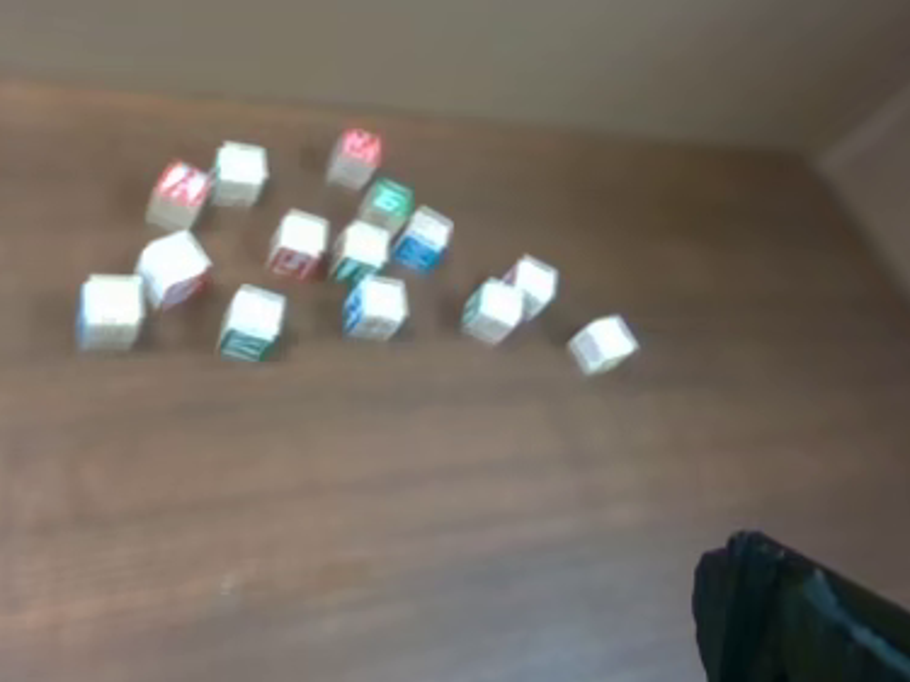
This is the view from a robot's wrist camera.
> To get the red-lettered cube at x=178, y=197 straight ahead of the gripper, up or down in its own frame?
Move the gripper down.
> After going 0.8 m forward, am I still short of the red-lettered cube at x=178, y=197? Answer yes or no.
no
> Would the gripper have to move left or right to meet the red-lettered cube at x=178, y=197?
For the red-lettered cube at x=178, y=197, it's left.
